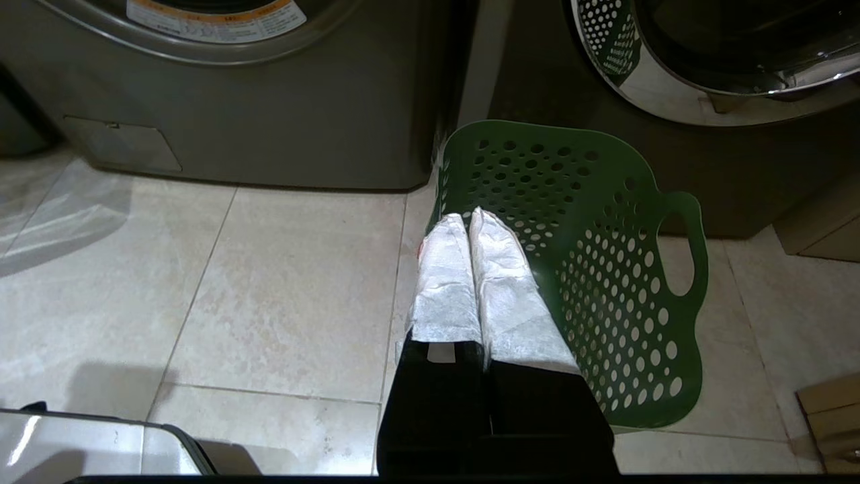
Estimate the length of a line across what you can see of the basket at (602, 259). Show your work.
True size ≈ 38.1 cm
Endpoints: (473, 123), (701, 363)
Apparent size = sqrt((701 - 473)^2 + (363 - 123)^2) = 331 px
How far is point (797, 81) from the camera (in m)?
0.558
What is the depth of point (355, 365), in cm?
68.7
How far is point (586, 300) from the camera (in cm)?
67.9
